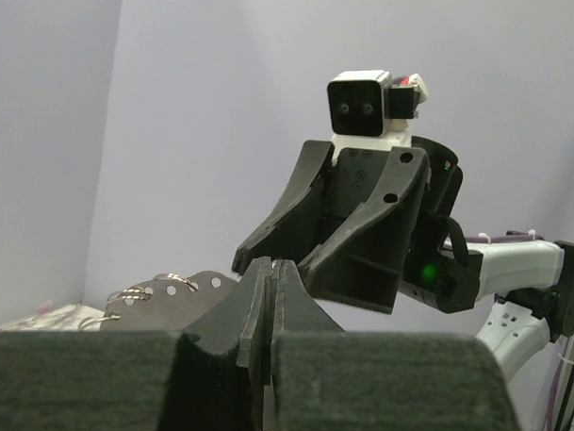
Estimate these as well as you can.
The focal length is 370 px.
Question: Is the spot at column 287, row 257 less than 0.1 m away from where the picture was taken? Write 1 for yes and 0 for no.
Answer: 0

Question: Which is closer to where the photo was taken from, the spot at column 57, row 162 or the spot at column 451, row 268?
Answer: spot at column 451, row 268

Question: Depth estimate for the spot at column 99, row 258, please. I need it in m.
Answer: 0.912

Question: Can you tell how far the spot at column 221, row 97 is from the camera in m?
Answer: 0.792

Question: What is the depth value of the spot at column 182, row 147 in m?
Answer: 0.832

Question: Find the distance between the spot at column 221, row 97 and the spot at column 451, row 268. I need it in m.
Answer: 0.628

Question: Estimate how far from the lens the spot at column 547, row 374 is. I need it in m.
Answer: 0.661

